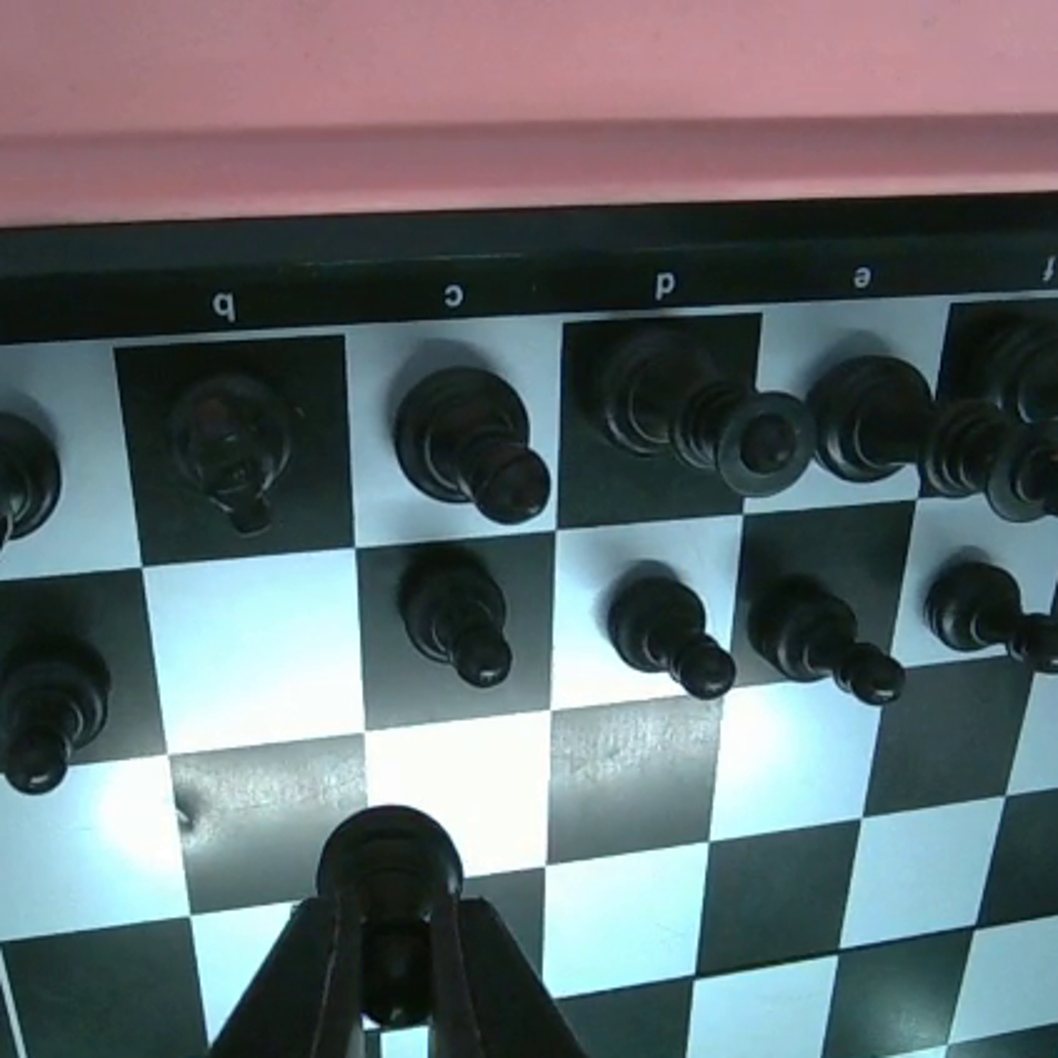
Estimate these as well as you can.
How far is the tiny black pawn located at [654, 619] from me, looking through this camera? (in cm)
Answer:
15.3 cm
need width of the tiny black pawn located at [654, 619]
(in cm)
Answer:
1.3 cm
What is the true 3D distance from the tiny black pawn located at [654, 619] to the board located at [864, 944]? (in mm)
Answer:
98 mm
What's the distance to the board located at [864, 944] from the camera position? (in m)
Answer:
0.198 m
